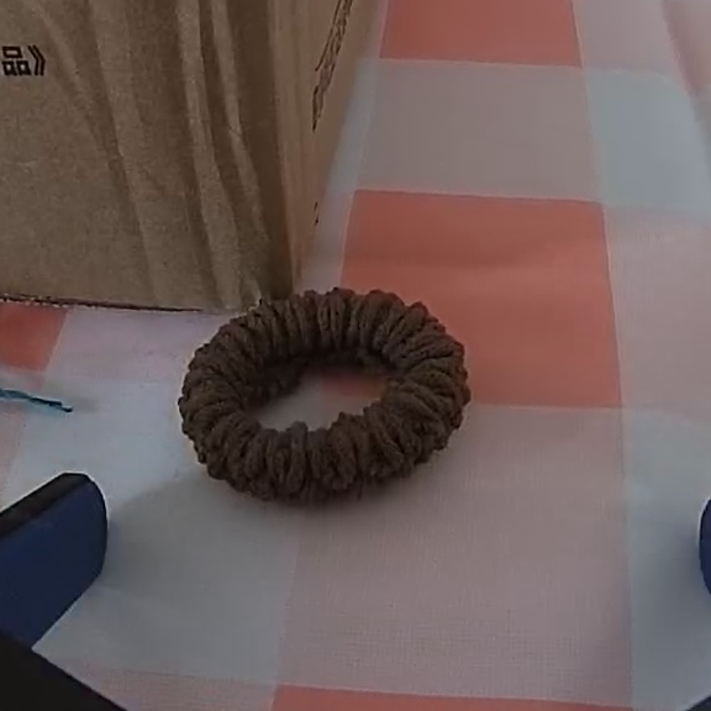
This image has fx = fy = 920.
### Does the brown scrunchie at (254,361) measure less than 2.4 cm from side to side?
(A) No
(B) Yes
A

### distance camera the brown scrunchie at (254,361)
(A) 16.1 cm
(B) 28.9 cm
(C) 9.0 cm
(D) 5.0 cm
A

